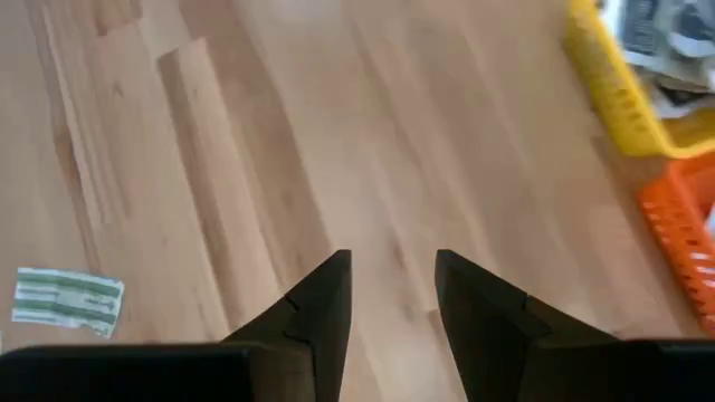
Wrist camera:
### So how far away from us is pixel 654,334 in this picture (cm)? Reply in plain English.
20.8 centimeters or so.

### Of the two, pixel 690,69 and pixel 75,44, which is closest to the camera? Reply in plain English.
Going with pixel 690,69.

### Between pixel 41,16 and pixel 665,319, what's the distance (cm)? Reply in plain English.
Around 52.1 centimeters.

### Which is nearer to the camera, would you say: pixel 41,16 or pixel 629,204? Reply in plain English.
Looks like pixel 629,204.

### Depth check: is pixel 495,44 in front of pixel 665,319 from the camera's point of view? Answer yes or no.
no

